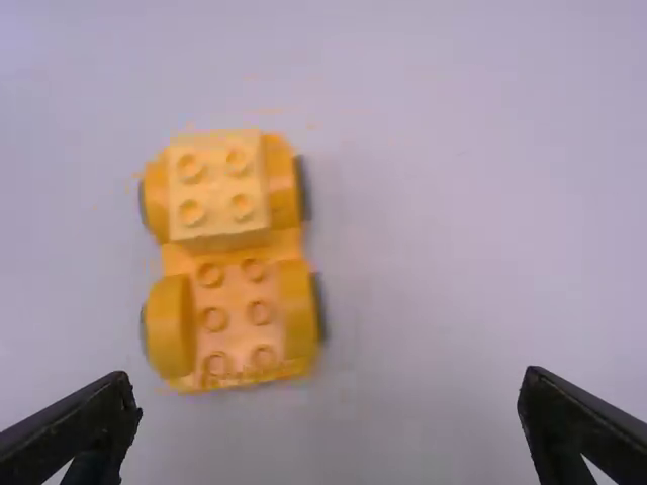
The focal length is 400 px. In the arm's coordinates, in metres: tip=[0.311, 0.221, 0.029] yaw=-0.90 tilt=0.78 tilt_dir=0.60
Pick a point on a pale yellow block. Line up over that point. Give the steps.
Pale yellow block: pixel (217, 187)
Spot straight below the gripper: (317, 388)
Error right in the image ~ -0.035 m
Error up in the image ~ 0.065 m
Image right, in the arm's axes = (cos(yaw), sin(yaw)) = (cos(-0.90), sin(-0.90)) = (0.622, -0.783)
Image up, in the arm's axes = (-sin(yaw), cos(yaw)) = (0.783, 0.622)
Move = error right * image right + error up * image up = -0.035 * (0.622, -0.783) + 0.065 * (0.783, 0.622) = (0.029, 0.068) m
New position = tip + move = (0.311, 0.221) + (0.029, 0.068) = (0.340, 0.289) m
Distance to move = sqrt(0.029**2 + 0.068**2) = 0.074 m
Already lined up (within 0.02 m)? 0.074 >= 0.02, so no
